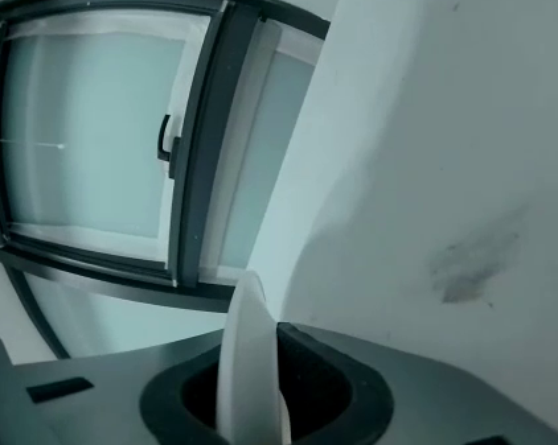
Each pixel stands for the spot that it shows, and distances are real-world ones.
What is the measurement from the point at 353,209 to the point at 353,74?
0.112 meters

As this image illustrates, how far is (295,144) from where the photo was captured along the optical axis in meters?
0.235

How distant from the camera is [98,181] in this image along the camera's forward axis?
1.566 ft

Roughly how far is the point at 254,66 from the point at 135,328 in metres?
1.172

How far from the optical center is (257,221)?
26.16 inches

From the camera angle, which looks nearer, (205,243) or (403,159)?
(403,159)

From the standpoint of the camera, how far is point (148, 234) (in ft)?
1.960

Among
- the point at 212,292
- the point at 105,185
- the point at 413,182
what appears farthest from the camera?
the point at 212,292

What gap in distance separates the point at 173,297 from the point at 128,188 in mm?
390

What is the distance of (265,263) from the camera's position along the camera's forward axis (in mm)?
265

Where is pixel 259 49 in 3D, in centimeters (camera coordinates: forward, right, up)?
(43.3, -4.6, 45.6)

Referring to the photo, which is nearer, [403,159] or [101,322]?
[403,159]

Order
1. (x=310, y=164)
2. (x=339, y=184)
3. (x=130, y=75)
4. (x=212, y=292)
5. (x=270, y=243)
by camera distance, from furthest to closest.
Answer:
(x=212, y=292)
(x=130, y=75)
(x=270, y=243)
(x=310, y=164)
(x=339, y=184)

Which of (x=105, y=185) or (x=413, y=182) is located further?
(x=105, y=185)

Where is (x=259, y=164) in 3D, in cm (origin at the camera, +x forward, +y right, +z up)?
(58.0, -5.6, 17.3)

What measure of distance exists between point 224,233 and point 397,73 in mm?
629

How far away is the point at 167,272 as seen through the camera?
0.626m

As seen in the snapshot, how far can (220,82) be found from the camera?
405 millimetres

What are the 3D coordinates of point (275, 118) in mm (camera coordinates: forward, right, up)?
(529, -8, 294)

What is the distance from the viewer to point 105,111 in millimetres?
400

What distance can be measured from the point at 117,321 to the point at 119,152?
2.633 feet

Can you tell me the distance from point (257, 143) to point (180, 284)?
20.88 inches

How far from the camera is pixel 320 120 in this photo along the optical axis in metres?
0.180
